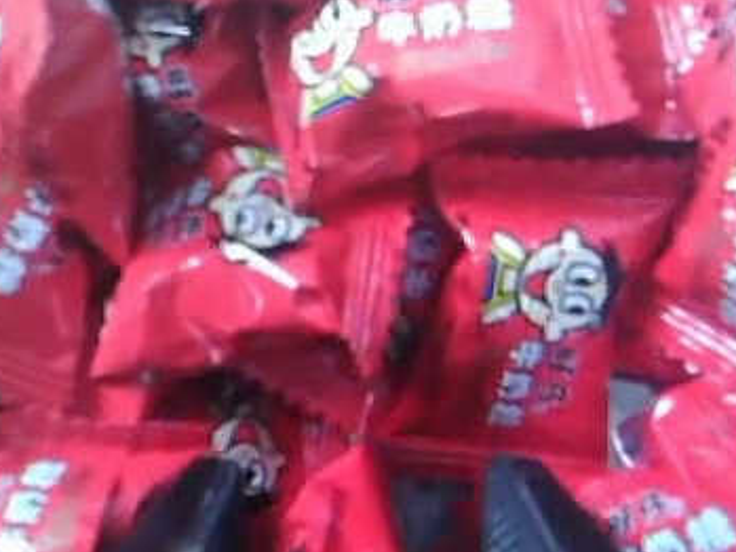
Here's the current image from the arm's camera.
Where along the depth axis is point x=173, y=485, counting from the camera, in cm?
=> ~10.6 centimeters
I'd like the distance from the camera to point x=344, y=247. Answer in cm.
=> ~11.5 centimeters
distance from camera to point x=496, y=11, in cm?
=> ~11.0 centimeters
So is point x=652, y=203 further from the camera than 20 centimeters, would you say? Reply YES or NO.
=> NO
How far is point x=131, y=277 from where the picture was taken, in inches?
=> ~4.7 inches
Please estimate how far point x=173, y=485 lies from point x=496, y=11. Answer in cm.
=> ~6.0 centimeters
